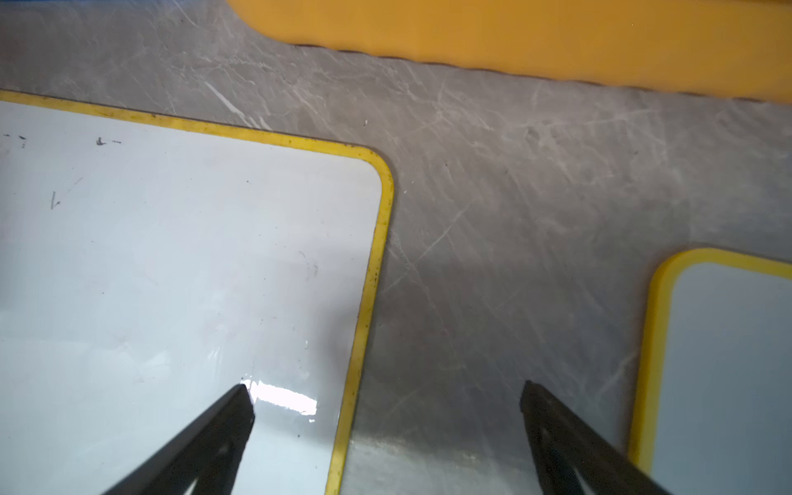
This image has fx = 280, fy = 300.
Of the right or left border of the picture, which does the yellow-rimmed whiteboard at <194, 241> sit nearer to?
left

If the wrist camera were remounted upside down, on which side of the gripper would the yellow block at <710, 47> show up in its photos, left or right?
left

